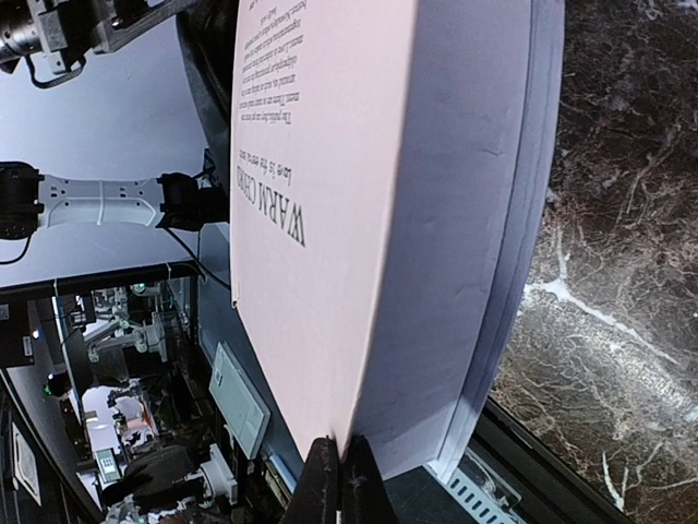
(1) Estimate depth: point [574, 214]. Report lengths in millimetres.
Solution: 215 millimetres
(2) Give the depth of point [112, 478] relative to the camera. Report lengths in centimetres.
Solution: 257.3 centimetres
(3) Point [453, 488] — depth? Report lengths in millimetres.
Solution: 320 millimetres
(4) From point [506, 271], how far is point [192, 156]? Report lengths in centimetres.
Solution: 80.3 centimetres
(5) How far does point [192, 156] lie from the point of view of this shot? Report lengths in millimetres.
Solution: 756 millimetres
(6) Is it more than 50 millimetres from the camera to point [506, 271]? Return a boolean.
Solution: true
